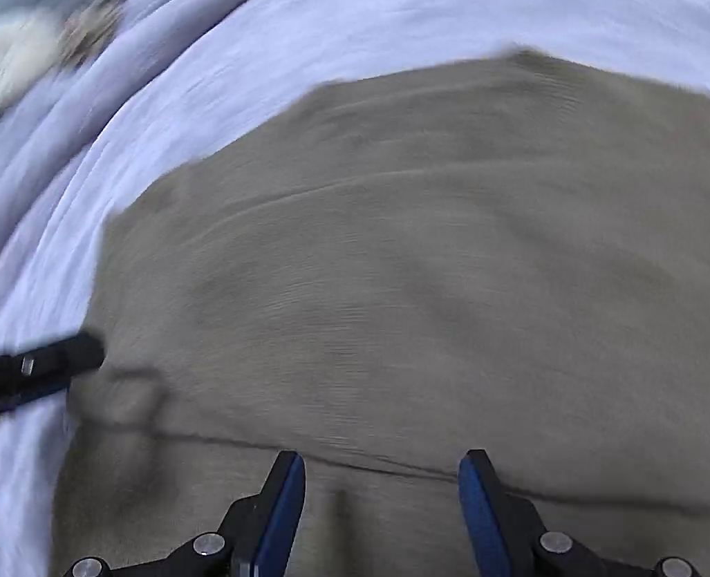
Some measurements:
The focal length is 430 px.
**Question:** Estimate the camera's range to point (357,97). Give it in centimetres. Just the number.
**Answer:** 23.7

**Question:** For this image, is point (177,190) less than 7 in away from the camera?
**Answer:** no

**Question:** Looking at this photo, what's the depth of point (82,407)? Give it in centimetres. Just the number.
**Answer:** 22.2

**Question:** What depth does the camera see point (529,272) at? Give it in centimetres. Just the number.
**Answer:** 14.8

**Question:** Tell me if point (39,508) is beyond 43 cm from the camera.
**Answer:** no

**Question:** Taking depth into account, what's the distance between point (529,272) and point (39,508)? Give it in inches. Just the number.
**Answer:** 13.2

